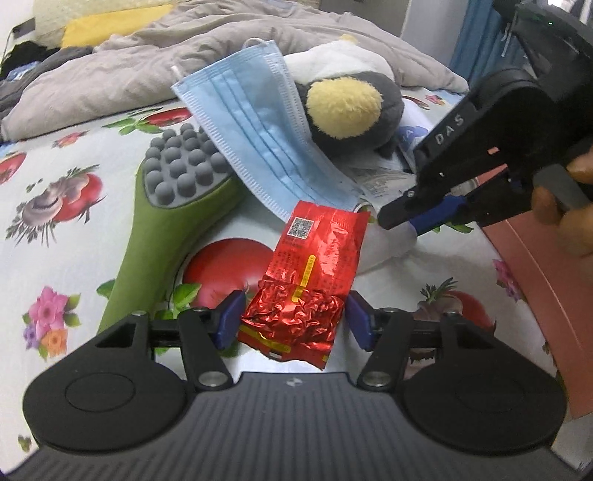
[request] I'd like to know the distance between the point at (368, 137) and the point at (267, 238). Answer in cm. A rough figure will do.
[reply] 12 centimeters.
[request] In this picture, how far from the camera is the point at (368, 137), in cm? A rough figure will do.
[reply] 22 centimeters.
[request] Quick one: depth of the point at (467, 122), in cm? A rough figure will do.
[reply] 10 centimeters.
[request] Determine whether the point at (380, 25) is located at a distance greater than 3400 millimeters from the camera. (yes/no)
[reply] No.
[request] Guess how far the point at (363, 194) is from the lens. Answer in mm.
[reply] 250 millimeters.
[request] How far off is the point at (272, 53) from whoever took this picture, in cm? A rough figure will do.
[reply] 19 centimeters.
